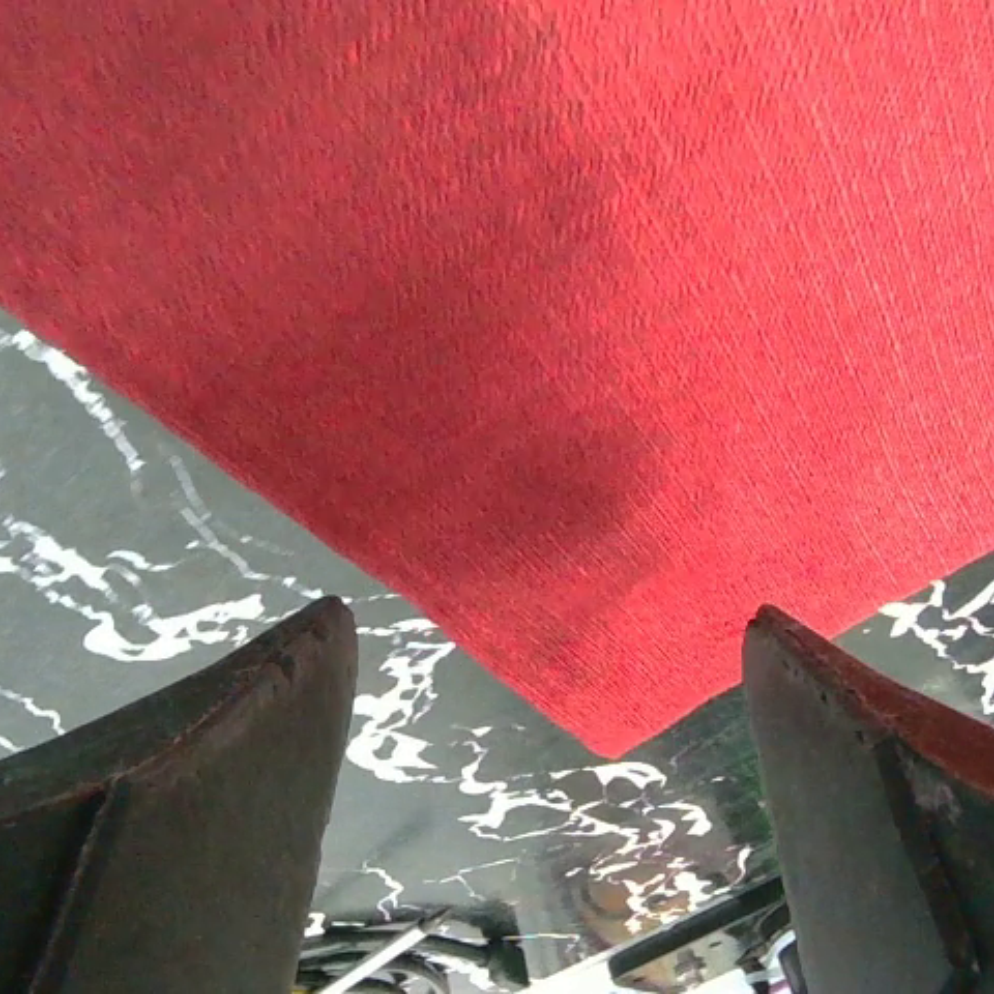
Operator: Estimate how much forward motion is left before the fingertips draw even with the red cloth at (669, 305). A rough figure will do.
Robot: 3 centimeters
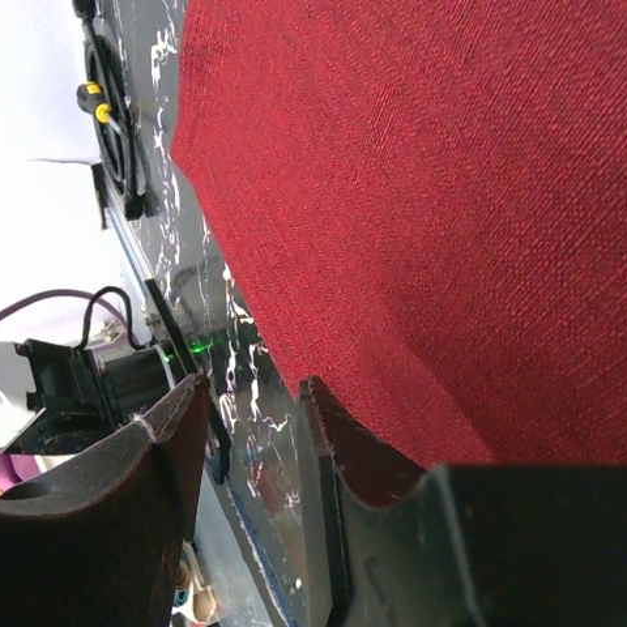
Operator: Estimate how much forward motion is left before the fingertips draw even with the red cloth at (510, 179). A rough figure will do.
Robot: 1 centimeter
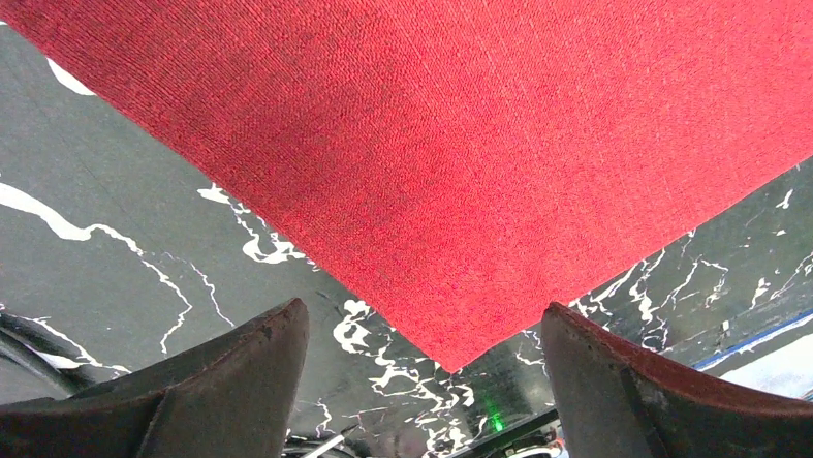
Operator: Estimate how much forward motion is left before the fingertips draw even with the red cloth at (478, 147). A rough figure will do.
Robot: 6 centimeters
